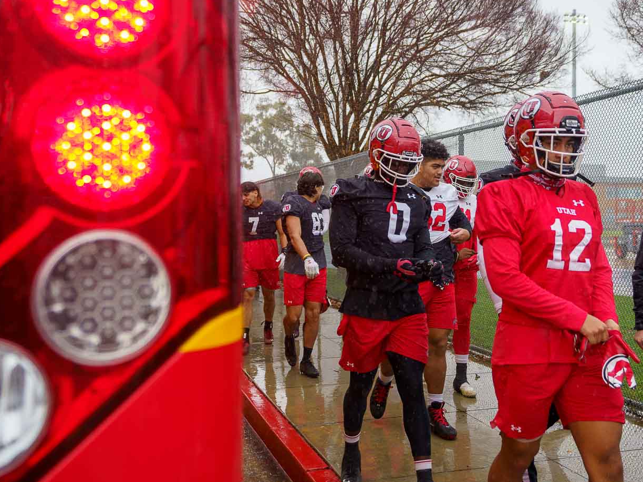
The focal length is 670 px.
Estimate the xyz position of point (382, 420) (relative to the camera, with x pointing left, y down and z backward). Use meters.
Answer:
(-0.51, 1.51, -5.78)

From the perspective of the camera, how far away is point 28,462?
857 millimetres

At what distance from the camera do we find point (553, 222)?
3.09 meters

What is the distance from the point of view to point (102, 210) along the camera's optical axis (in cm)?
90

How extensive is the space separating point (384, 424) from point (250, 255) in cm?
390

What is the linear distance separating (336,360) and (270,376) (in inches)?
39.9

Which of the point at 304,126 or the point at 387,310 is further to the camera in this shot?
the point at 304,126

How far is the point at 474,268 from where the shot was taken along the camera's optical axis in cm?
636

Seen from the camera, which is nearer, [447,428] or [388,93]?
[447,428]

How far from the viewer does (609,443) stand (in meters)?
2.86

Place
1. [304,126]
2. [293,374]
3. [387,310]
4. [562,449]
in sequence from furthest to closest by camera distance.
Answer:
[304,126]
[293,374]
[562,449]
[387,310]

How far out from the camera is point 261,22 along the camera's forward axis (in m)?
18.5

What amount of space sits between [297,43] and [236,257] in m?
18.7

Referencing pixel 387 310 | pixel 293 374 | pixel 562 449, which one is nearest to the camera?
pixel 387 310

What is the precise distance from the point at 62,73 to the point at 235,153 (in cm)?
27

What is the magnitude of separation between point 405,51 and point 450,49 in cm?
126

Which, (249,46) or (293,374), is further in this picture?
(249,46)

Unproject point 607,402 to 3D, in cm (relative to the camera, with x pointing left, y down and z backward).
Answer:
(-120, 68, -290)

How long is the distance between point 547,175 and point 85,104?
2.66m

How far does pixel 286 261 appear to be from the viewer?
26.4ft

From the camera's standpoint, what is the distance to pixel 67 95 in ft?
2.90

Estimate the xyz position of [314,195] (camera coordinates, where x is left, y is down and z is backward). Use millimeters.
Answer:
(84, -535, -7882)

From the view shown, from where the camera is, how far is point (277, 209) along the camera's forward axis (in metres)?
9.45
